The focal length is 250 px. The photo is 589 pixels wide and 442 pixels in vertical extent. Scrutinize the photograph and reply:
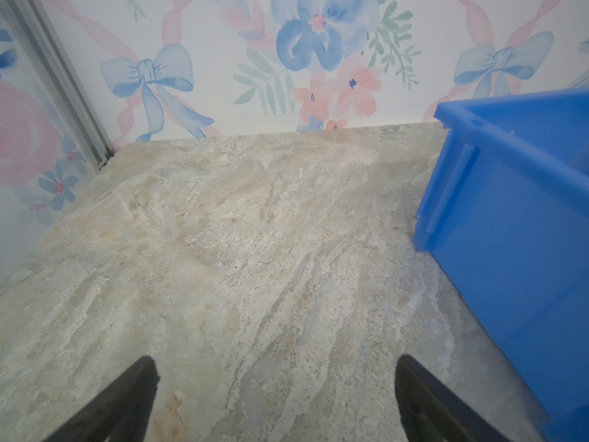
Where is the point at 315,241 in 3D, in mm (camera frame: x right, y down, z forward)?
(20, 20, 254)

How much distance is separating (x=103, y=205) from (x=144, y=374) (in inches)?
11.92

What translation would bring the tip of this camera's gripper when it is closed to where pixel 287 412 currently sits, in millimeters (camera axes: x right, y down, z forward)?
(3, 58, 58)

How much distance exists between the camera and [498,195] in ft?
0.526

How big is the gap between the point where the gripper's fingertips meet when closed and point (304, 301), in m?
0.115

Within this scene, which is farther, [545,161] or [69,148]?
[69,148]

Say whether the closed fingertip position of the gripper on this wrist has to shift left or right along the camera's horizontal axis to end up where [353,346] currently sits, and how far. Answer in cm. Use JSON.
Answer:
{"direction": "right", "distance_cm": 5.0}

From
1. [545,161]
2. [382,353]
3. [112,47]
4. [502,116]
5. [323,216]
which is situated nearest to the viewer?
[545,161]

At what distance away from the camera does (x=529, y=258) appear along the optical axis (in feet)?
0.484

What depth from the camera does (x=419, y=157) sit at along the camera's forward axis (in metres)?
0.365

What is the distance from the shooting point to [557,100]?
0.203m

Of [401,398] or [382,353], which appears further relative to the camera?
[382,353]

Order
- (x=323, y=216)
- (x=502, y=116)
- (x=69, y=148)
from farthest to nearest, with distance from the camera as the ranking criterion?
(x=69, y=148) > (x=323, y=216) > (x=502, y=116)

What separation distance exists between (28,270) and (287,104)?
0.405m

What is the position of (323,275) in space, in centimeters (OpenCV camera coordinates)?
(2.5, 4.6, 22.4)

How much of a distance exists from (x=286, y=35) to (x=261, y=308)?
0.374 metres

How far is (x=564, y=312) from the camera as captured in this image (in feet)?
0.439

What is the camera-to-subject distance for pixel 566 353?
0.445 feet

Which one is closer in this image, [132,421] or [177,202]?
[132,421]

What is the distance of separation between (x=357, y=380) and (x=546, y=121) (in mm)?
234

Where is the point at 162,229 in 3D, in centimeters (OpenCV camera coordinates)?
(-15.0, 0.9, 27.0)

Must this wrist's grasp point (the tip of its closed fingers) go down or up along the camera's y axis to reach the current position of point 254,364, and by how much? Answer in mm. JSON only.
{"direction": "down", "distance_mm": 41}

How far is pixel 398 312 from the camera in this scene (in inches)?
7.79

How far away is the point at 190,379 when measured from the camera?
163mm

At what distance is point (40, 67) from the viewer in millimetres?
330

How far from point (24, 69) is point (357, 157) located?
0.474m

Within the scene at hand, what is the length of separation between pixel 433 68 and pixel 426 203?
1.080 ft
